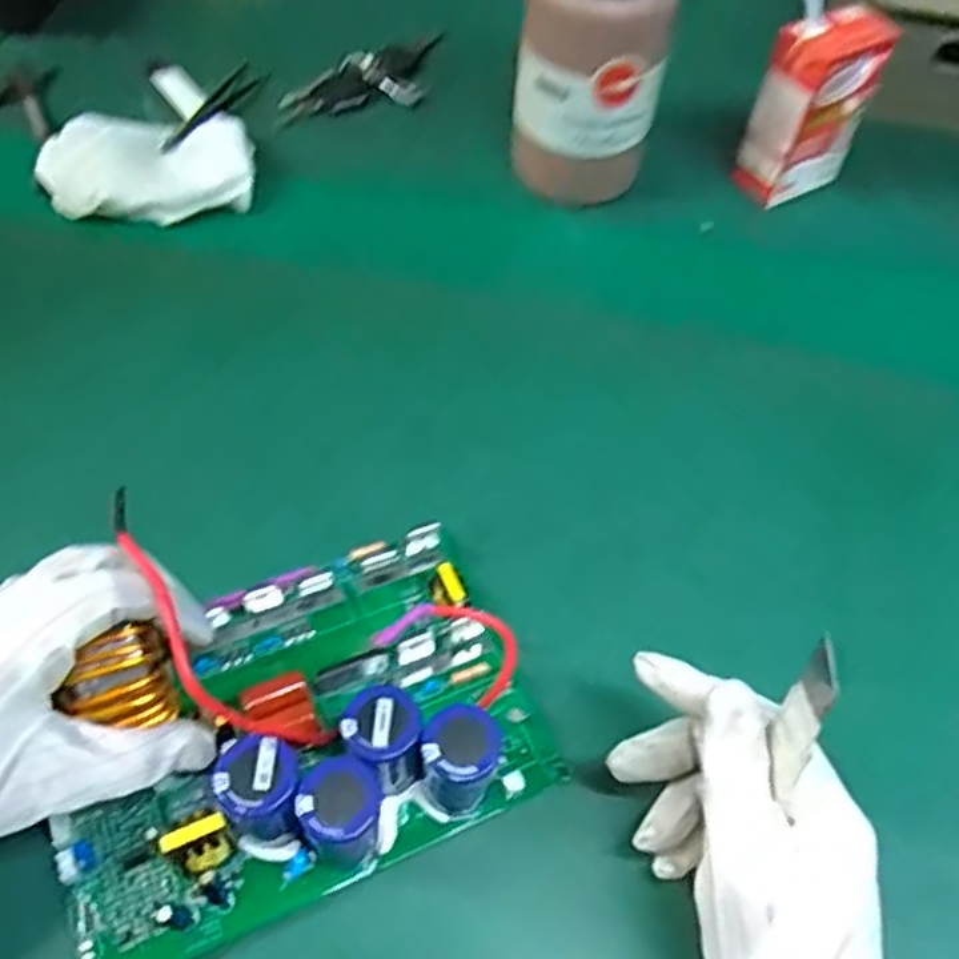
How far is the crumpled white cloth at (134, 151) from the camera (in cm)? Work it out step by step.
Opposite edges: (38, 151), (255, 151)
Real span across the line of sight ≈ 14.5 cm
Span in the image = 255 - 38 = 217 px
Focal length ≈ 850 px
Distance from the camera = focal length * real span / span in the image = 850 * 14.5 / 217 = 56.8 cm
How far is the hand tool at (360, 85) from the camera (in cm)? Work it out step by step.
Opposite edges: (281, 122), (443, 34)
Real span across the line of sight ≈ 13.8 cm
Span in the image = sqrt((443 - 281)^2 + (122 - 34)^2) = 184 px
Distance from the camera = focal length * real span / span in the image = 850 * 13.8 / 184 = 63.8 cm
